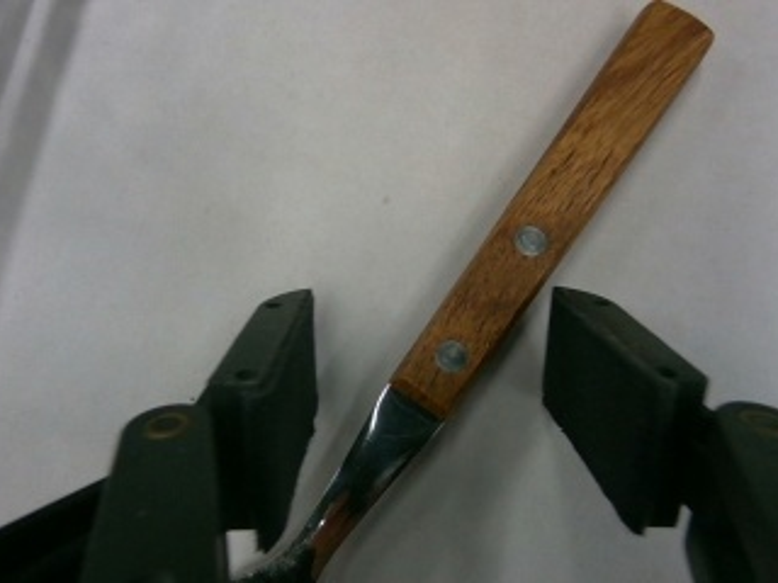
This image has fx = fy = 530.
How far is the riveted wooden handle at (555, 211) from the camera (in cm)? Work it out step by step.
Physical size ≈ 1.4 cm
Edges: (522, 188), (580, 228)
Size in pixels = √((580 - 522)² + (228 - 188)²) = 70 px
Distance = focal length × physical size / size in pixels = 530 × 1.4 / 70 = 10.6 cm
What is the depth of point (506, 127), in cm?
11.5
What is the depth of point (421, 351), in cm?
10.0
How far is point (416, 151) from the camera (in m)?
0.115
